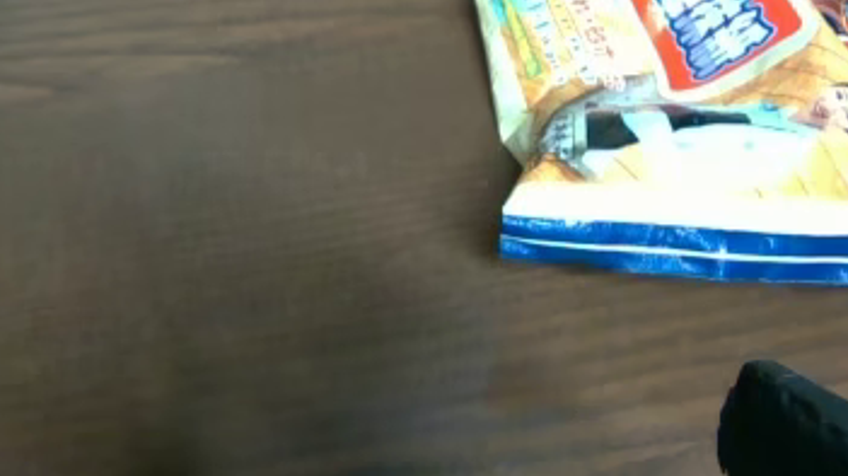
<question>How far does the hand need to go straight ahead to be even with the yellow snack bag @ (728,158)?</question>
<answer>113 millimetres</answer>
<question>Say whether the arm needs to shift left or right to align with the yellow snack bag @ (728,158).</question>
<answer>Right</answer>
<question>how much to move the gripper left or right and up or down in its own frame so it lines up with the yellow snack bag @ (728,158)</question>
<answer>Right: 104 millimetres; down: 28 millimetres</answer>
